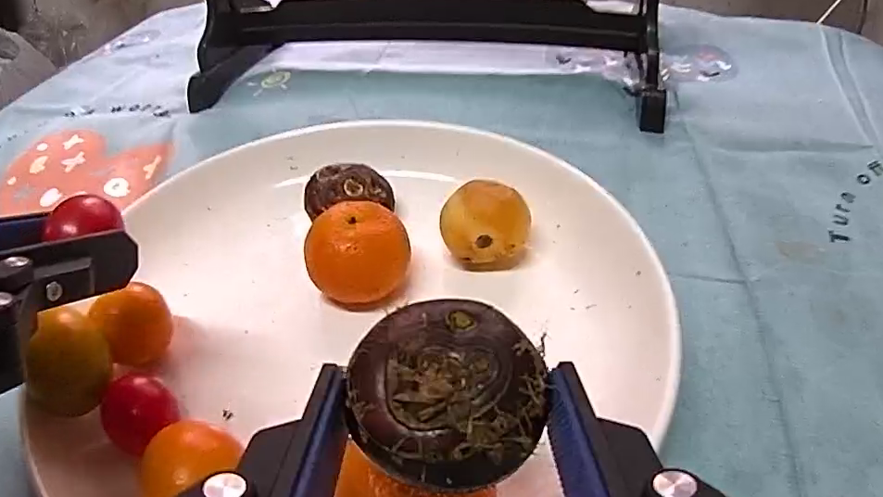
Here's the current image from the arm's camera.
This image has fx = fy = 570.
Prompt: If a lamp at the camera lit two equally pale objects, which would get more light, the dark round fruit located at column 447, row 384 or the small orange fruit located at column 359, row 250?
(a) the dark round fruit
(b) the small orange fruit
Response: (a) the dark round fruit

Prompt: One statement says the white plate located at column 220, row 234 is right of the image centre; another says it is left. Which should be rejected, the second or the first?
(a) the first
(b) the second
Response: (a) the first

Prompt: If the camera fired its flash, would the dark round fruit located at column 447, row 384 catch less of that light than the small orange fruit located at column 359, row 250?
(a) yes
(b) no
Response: (b) no

